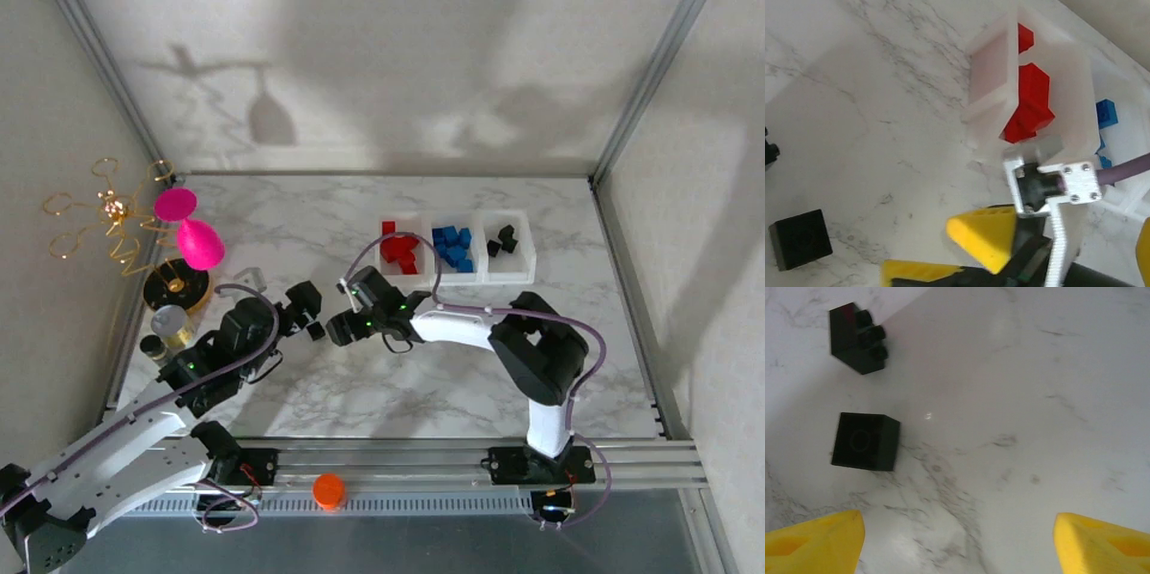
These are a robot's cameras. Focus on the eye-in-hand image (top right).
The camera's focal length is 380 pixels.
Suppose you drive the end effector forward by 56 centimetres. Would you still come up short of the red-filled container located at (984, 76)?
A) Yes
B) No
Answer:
B) No
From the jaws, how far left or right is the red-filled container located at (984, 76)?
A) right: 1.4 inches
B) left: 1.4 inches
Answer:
A) right: 1.4 inches
